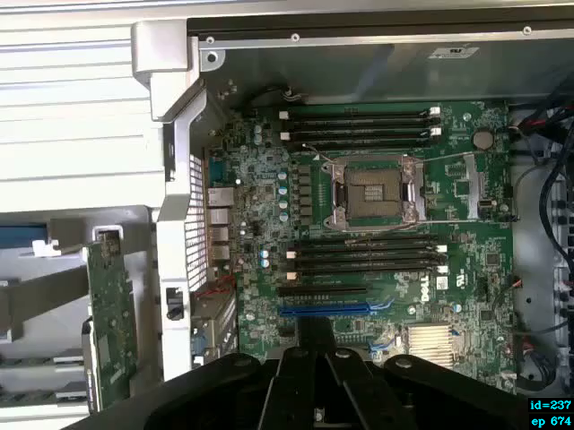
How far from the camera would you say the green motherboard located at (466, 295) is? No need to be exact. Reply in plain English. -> The depth of the green motherboard located at (466, 295) is 0.36 m.
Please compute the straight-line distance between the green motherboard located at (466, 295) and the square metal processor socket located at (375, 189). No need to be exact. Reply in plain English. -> The actual distance between the green motherboard located at (466, 295) and the square metal processor socket located at (375, 189) is close to 0.14 m.
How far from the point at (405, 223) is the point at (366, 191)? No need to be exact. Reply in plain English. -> The distance of the point at (366, 191) from the point at (405, 223) is about 0.05 m.
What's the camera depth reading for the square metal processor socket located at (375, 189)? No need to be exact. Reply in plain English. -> The z-distance from the camera to the square metal processor socket located at (375, 189) is 0.35 m.
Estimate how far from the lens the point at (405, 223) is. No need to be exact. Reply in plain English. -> The depth of the point at (405, 223) is 0.35 m.
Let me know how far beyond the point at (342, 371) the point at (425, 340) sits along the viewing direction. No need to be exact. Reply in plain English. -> The point at (425, 340) is farther from the camera than the point at (342, 371) by 0.26 m.
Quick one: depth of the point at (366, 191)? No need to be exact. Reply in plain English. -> Along the camera's viewing axis, the point at (366, 191) is 0.35 m out.
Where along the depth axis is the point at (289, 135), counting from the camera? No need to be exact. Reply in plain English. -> From the lens, the point at (289, 135) is about 0.34 m away.
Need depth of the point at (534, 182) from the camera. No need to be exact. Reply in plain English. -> The point at (534, 182) lies at roughly 0.35 m from the camera.
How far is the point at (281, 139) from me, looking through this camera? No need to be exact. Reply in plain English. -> Seen from the camera, the point at (281, 139) lies at a depth of 0.35 m.
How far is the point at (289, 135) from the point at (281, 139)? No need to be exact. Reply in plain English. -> The Euclidean distance from the point at (289, 135) to the point at (281, 139) measures 0.01 m.
